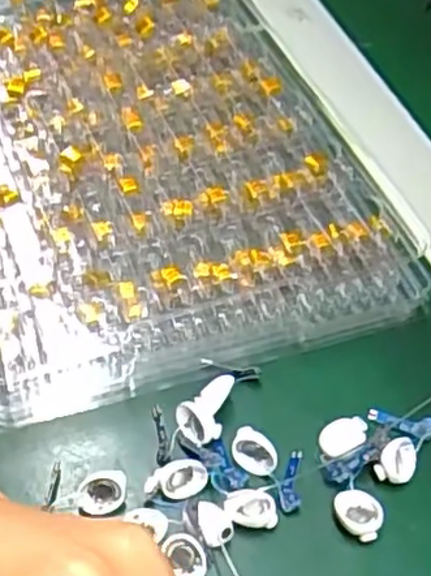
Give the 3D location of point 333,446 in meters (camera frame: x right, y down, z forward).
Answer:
(0.046, 0.063, 0.310)

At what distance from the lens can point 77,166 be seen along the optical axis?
1.185 ft

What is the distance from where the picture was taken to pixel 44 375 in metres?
0.298

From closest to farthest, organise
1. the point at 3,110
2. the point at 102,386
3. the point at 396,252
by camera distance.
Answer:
the point at 102,386 → the point at 396,252 → the point at 3,110

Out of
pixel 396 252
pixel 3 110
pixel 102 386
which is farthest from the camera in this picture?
pixel 3 110

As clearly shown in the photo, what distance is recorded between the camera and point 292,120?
1.294 ft

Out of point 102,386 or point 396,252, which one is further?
point 396,252

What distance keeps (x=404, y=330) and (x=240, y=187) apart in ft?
0.322

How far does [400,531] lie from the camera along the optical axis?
0.289 metres

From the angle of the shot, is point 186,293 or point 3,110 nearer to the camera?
point 186,293

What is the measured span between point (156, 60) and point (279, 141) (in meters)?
0.087

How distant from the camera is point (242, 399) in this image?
31.7 cm

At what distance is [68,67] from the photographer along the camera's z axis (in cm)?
41.2

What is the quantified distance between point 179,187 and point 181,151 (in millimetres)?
18

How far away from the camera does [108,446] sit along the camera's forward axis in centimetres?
30.7

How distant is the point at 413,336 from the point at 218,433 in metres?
0.100

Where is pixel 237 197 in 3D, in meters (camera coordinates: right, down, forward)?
(0.009, -0.040, 0.368)

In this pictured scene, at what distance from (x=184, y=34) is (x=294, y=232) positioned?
0.140 meters

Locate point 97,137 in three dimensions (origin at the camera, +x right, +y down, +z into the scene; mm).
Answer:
(-60, -73, 394)

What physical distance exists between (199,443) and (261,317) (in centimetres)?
6.5

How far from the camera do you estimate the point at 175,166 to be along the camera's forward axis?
37.5 centimetres

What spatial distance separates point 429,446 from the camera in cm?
31.4
